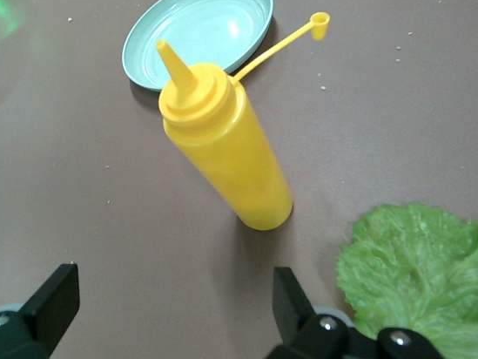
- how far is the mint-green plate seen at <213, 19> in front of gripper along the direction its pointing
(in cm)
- Roughly 30 centimeters.
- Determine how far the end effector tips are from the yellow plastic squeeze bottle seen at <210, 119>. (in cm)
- 8 centimeters from the fingertips.
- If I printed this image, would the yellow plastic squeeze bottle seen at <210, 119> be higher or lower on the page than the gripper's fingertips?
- In the image, the yellow plastic squeeze bottle seen at <210, 119> appears higher than the gripper's fingertips.
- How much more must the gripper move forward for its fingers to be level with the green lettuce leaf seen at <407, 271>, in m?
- About 0.05 meters, forward only.
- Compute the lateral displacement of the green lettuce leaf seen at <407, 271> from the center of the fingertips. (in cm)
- For the green lettuce leaf seen at <407, 271>: 14 centimeters to the right.
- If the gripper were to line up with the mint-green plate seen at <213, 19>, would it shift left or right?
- Easy: right.
